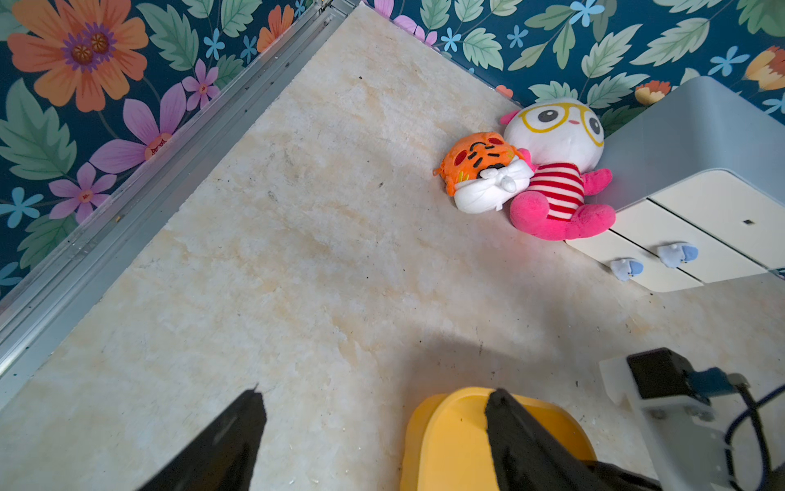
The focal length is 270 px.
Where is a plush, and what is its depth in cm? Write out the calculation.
Location: (557, 128)
Endpoints: (551, 99), (565, 239)
Size in the image = sqrt((565 - 551)^2 + (239 - 99)^2) = 141 px
Actual size: about 18.0 cm
Distance = focal length * actual size / size in the image = 270 * 18.0 / 141 = 34.5 cm
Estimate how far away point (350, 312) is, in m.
0.29
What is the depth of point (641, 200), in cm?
30.1
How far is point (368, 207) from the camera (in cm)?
33.3
